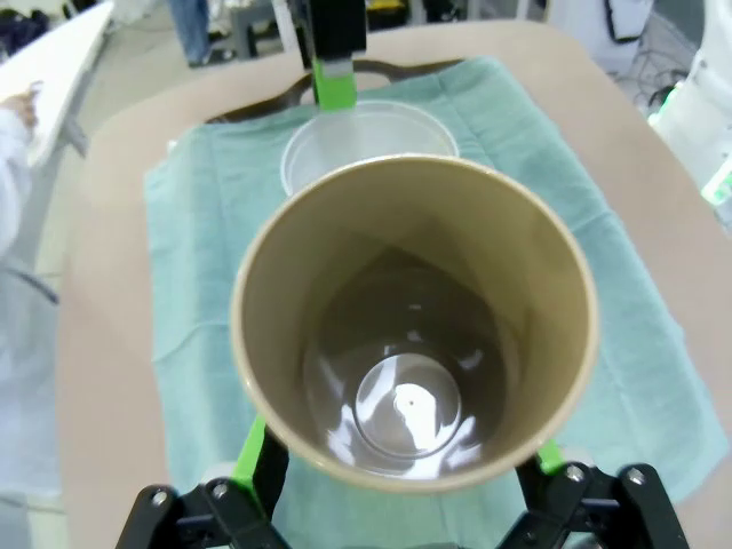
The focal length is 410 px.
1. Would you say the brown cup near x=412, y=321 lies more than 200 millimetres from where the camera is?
No.
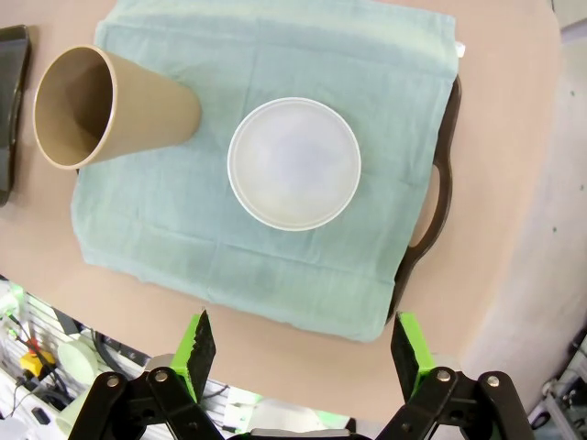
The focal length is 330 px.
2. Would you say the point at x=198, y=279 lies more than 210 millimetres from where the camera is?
Yes.
